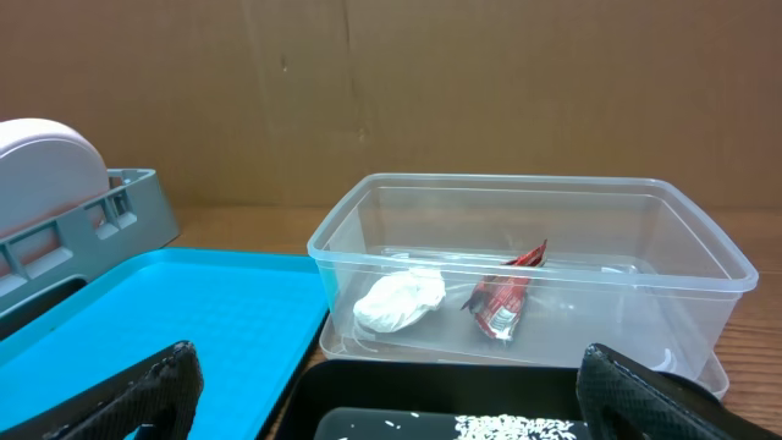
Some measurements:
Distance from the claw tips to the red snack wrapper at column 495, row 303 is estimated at 224 millimeters.
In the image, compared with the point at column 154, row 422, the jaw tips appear higher.
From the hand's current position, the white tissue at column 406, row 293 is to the right.
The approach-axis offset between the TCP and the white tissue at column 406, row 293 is 228 millimeters.
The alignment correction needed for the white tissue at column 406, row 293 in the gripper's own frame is 15 millimeters to the right and 141 millimeters down.
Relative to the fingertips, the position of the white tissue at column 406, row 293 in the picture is higher.
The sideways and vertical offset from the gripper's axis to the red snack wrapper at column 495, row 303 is 81 millimeters to the right and 113 millimeters down.
